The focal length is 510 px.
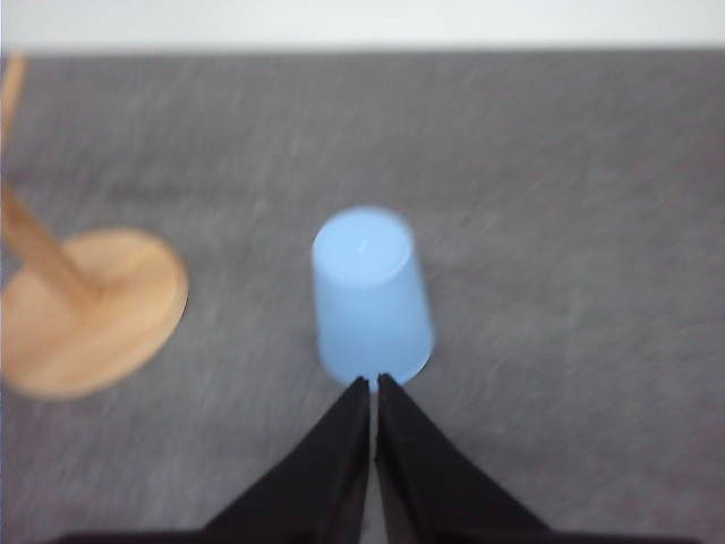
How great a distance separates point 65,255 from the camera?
1.210 feet

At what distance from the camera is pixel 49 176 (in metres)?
0.51

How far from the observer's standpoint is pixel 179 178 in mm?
497

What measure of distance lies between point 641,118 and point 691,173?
3.30 inches

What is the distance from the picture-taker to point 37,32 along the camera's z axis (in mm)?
656

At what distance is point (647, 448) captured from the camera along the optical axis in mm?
319

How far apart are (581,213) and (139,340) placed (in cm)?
36.7

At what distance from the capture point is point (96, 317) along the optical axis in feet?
1.27

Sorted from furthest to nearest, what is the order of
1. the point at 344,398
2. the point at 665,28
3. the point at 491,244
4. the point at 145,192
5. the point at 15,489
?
the point at 665,28 > the point at 145,192 > the point at 491,244 > the point at 15,489 > the point at 344,398

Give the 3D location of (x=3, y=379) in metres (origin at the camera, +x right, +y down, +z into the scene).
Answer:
(-0.268, 0.079, 0.373)

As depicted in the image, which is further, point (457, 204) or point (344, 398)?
point (457, 204)

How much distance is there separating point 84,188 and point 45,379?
210 mm

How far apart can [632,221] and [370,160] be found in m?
0.24

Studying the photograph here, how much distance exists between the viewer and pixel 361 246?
0.29 m

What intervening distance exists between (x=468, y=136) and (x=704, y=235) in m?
0.22

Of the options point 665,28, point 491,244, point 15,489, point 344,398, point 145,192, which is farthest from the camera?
point 665,28

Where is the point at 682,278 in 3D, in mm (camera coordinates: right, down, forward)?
(236, 6, 393)

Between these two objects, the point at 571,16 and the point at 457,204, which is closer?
the point at 457,204

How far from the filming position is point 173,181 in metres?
0.49

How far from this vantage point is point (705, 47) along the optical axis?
574 millimetres

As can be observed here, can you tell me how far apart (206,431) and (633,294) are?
322mm

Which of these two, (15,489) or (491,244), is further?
(491,244)

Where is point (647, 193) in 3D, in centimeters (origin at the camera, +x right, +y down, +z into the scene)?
(23.9, -6.7, 44.7)
